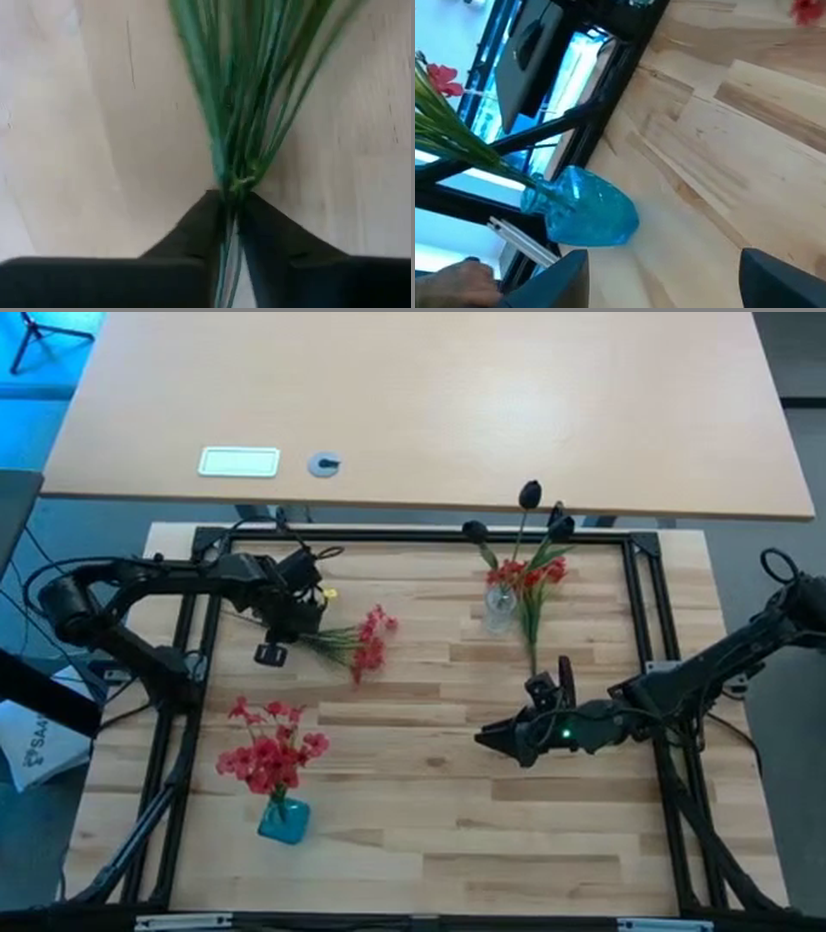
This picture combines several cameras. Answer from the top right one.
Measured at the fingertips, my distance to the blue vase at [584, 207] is 12.5 inches.
